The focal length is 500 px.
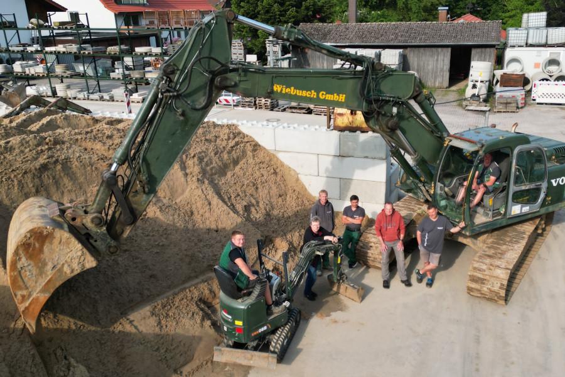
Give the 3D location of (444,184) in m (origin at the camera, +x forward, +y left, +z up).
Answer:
(8.96, -2.92, 0.07)

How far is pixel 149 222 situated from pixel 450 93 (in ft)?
67.6

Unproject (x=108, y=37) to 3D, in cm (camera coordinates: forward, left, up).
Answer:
(2795, 975, 848)

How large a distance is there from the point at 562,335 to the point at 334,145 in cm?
543

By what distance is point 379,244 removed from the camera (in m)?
8.90

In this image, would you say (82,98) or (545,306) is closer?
(545,306)

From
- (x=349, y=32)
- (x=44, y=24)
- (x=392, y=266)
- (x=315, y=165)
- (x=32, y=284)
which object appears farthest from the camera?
(x=349, y=32)

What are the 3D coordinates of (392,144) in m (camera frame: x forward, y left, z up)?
(8.53, -1.89, 0.76)

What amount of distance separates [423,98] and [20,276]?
20.4 ft

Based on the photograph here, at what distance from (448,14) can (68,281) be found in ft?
123

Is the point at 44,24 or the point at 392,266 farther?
the point at 44,24

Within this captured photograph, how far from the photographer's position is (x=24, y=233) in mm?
5594

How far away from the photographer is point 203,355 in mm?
7027

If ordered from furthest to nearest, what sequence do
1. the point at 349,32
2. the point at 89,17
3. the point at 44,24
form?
the point at 89,17 > the point at 349,32 > the point at 44,24

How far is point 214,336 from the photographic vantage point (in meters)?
7.35

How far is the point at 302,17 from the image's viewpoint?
3131cm

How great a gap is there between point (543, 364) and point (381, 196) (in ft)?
15.3

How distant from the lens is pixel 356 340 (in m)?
7.22

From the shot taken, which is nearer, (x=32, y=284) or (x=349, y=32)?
(x=32, y=284)

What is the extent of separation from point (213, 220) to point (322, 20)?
26291mm

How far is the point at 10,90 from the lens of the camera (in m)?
15.1

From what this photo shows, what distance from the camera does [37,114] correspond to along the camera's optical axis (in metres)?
11.4

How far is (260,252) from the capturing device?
6.89 metres
